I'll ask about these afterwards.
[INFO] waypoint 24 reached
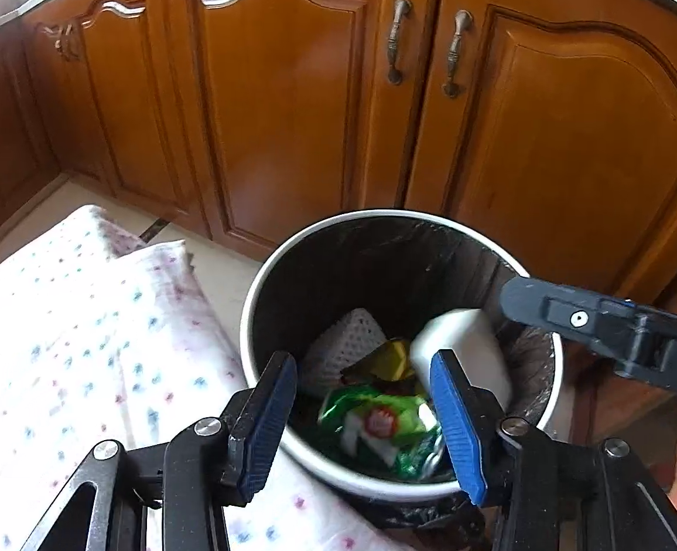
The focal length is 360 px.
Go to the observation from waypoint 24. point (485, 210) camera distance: 471 mm
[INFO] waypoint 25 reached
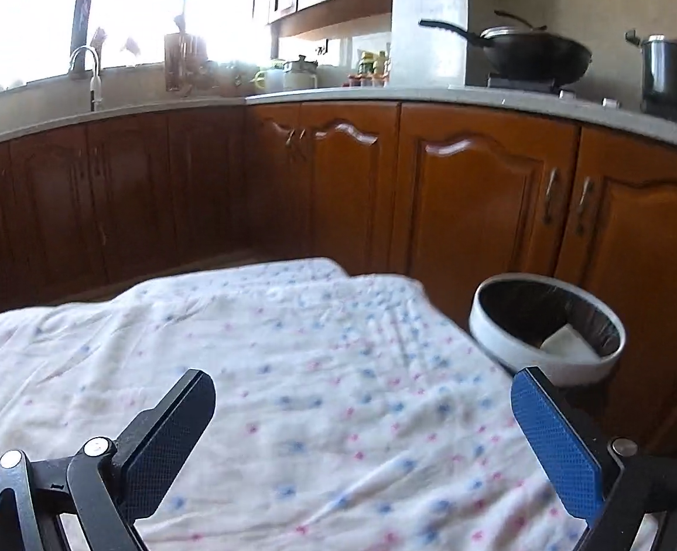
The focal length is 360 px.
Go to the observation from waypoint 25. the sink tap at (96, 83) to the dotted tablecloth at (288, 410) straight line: 1813 mm
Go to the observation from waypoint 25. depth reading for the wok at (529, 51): 669 mm
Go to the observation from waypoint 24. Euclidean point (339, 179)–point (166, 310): 380 mm
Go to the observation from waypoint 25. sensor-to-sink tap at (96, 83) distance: 1265 mm
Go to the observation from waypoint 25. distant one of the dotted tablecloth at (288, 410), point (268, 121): Point (268, 121)
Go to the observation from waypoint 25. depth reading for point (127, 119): 1143 mm
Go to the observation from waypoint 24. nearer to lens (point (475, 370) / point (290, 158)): Point (475, 370)
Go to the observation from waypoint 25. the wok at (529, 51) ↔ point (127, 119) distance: 1379 mm
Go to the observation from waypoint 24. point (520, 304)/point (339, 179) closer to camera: Point (520, 304)
